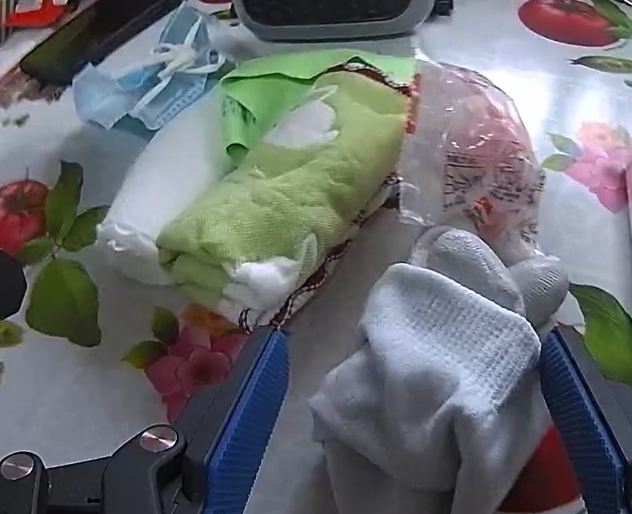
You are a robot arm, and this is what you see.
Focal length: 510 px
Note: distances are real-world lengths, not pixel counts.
Measured point to point, the spot at pixel (453, 88) and the spot at pixel (37, 442) are 19.1 centimeters apart.
As the crow flies, the spot at pixel (539, 355) to the spot at pixel (438, 419) is 3.0 centimeters.
Between the spot at pixel (453, 88) and the spot at pixel (496, 400), the greater distance from the camera belongs to the spot at pixel (453, 88).
